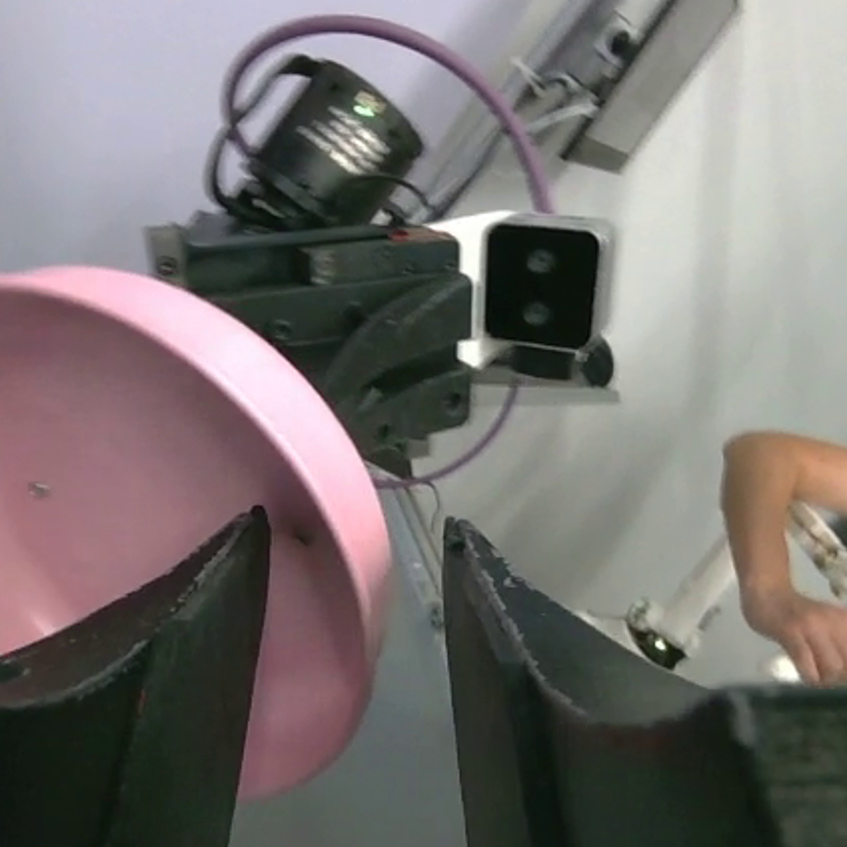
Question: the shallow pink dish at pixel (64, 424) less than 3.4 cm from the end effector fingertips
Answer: no

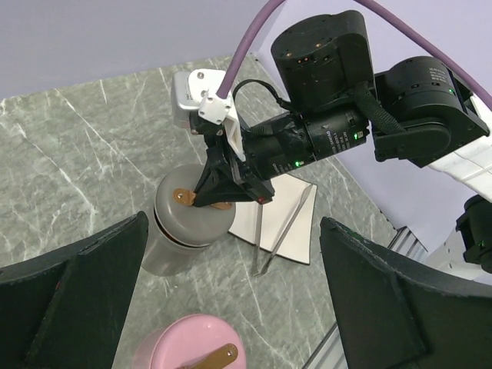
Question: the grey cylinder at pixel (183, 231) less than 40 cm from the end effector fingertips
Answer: yes

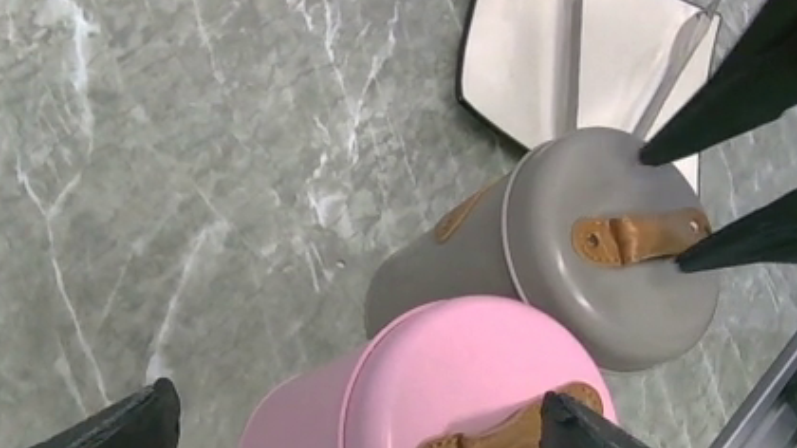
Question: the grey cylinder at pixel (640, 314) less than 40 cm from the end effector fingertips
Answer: yes

